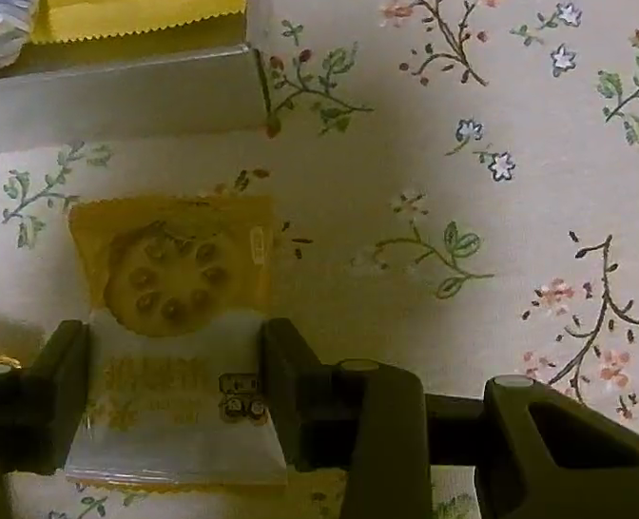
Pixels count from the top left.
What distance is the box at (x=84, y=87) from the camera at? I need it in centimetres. 18.0
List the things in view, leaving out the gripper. Yellow-and-white snack packet, open box with yellow packaging, floral cloth
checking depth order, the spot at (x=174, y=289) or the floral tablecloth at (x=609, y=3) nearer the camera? spot at (x=174, y=289)
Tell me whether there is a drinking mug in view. No, there is no mug in view.
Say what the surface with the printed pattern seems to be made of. Fabric, or something cloth-like
